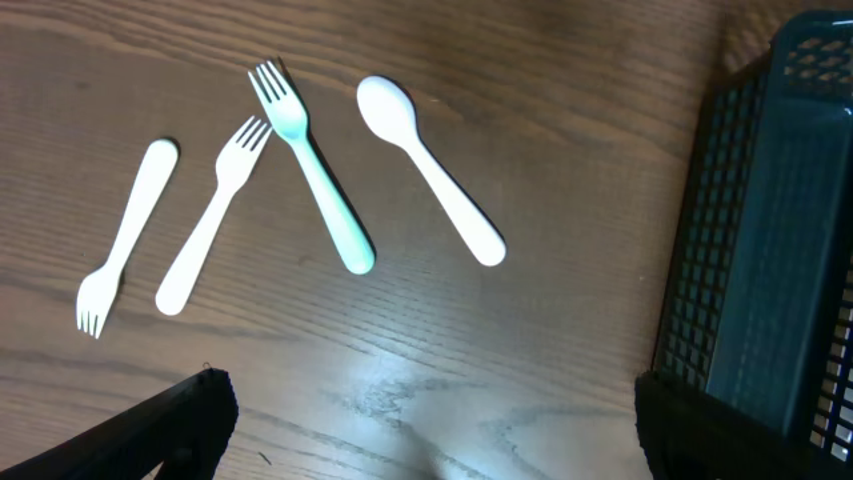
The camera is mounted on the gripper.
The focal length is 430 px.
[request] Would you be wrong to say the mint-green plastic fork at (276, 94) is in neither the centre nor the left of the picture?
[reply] yes
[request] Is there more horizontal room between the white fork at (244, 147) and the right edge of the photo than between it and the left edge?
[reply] yes
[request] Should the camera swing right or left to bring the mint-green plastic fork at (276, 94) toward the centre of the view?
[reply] left
